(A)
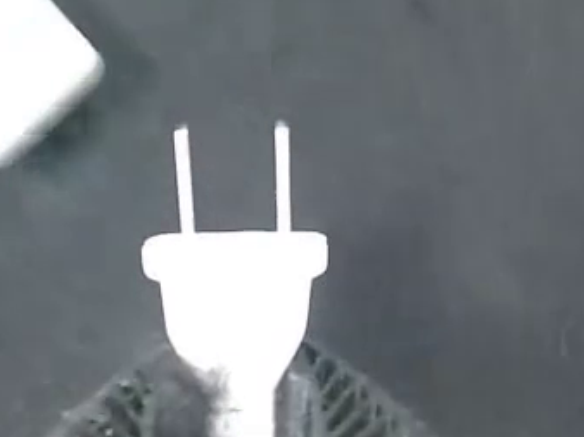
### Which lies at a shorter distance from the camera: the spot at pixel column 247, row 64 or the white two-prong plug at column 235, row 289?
The white two-prong plug at column 235, row 289.

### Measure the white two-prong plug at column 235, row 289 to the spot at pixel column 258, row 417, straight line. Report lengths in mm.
21 mm.

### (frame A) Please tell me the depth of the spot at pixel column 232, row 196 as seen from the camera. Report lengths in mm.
155 mm.

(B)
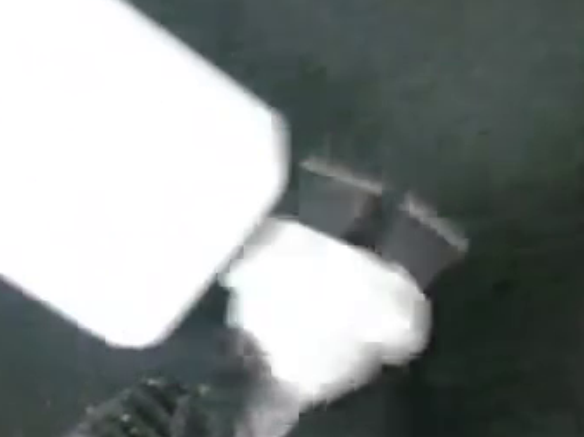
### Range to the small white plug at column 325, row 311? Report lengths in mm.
104 mm.

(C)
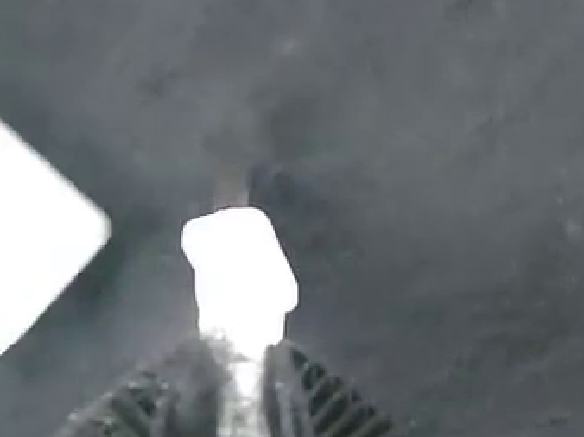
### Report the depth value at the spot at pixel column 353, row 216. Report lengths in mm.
144 mm.

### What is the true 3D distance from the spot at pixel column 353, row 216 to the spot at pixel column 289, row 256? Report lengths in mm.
14 mm.

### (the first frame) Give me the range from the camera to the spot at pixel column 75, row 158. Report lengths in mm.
150 mm.

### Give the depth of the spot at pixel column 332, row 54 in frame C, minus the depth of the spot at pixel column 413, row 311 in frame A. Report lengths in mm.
-28 mm.

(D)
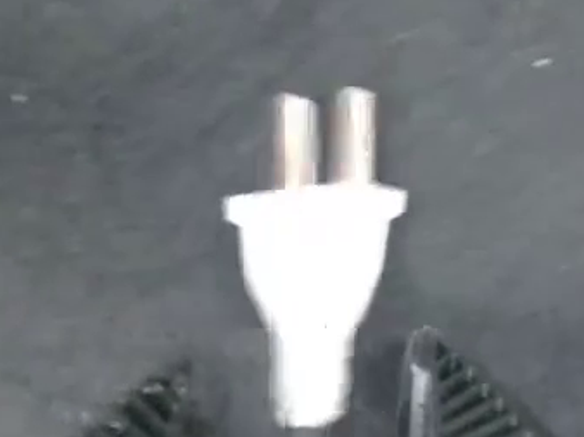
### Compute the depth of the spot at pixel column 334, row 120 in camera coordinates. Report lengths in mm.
120 mm.

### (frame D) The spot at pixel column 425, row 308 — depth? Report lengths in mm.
134 mm.

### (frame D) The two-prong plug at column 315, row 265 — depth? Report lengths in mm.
117 mm.

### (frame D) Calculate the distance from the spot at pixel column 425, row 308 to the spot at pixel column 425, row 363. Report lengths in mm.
12 mm.

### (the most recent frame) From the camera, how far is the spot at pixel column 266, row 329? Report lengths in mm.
136 mm.

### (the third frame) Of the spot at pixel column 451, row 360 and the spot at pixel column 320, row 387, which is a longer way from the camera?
The spot at pixel column 451, row 360.

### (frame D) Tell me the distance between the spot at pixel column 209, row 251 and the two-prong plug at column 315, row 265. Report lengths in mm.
22 mm.

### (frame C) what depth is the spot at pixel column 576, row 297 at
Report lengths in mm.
147 mm.

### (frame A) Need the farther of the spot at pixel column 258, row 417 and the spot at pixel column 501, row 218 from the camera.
The spot at pixel column 501, row 218.

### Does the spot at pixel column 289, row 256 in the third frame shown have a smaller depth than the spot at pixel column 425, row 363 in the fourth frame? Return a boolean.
False

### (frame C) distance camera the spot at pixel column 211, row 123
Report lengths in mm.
139 mm.

